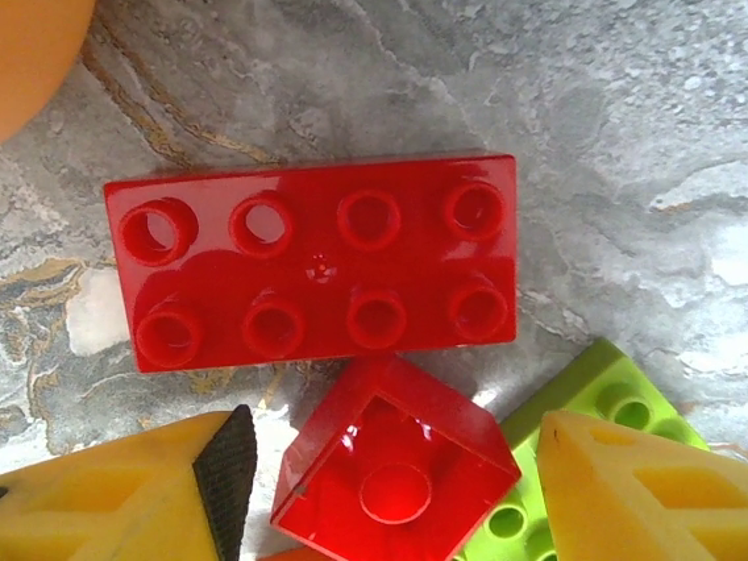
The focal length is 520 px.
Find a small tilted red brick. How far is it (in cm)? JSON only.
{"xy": [399, 462], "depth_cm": 8.8}
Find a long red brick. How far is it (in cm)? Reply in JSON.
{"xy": [314, 258], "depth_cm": 8.0}
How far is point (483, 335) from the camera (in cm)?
8.4
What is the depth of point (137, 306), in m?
0.081
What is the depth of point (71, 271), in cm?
9.8
